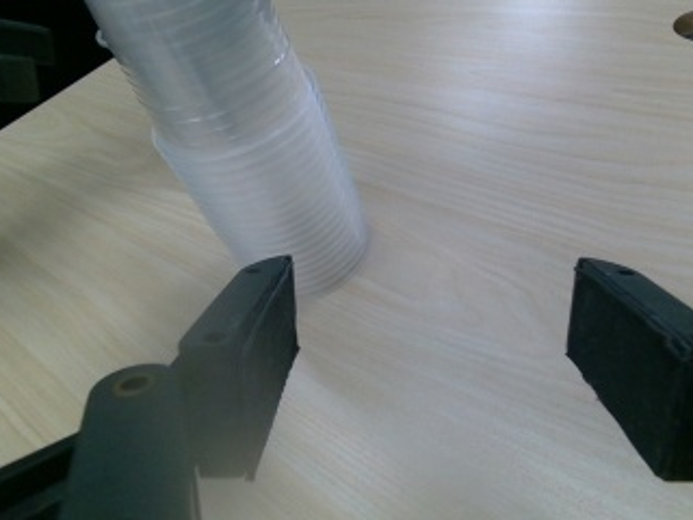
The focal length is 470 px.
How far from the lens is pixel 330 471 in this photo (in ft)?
0.594

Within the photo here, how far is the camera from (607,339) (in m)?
0.084

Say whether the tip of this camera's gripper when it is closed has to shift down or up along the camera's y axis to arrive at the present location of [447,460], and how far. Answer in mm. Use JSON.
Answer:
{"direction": "down", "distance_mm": 66}

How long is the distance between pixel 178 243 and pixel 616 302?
26.5 cm

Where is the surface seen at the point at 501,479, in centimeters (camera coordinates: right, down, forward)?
(5.5, 7.8, 16.0)

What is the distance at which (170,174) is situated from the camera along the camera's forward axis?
1.156ft

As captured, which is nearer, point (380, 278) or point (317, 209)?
point (317, 209)

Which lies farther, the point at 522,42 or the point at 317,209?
the point at 522,42

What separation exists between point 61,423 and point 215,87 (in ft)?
0.581

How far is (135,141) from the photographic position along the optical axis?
1.310 ft

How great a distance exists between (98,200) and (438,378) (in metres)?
0.287

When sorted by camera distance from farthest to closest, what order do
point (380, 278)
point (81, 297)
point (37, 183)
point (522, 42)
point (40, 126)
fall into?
point (40, 126)
point (37, 183)
point (522, 42)
point (81, 297)
point (380, 278)

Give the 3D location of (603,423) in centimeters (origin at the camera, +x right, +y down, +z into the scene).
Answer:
(9.3, 5.9, 16.1)

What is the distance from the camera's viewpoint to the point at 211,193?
0.645 ft

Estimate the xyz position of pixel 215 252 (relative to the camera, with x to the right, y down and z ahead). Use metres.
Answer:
(-0.076, -0.004, 0.283)

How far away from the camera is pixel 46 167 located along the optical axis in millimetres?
410

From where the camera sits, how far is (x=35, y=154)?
1.417 feet

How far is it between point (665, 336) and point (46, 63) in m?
0.391

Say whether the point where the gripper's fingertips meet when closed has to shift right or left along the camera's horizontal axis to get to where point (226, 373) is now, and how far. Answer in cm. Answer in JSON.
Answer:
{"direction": "left", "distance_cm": 3.8}

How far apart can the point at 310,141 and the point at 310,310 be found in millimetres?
84

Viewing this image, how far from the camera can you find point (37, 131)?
464mm

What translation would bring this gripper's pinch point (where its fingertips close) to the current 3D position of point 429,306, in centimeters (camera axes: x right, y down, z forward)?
(1.9, 1.3, 10.4)

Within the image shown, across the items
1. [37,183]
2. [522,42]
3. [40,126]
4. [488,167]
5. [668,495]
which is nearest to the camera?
[668,495]

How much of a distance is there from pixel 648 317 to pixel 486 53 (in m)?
0.322

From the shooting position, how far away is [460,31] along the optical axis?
0.375m

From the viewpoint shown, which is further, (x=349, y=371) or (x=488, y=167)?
(x=488, y=167)

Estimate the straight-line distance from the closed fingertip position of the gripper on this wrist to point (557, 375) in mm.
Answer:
99
